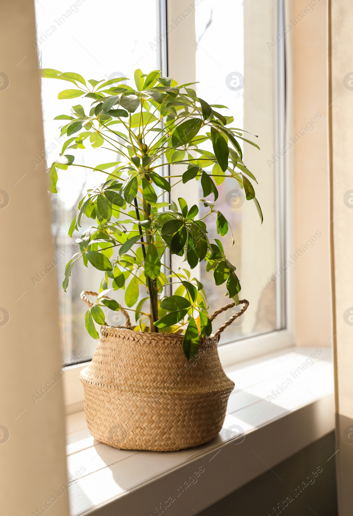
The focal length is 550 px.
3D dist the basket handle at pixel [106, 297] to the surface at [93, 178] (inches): 12
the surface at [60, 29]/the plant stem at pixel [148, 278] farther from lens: surface at [60, 29]
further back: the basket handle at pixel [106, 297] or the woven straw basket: basket handle
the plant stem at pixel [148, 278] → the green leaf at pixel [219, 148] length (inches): 11
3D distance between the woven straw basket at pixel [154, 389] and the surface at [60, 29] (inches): 32
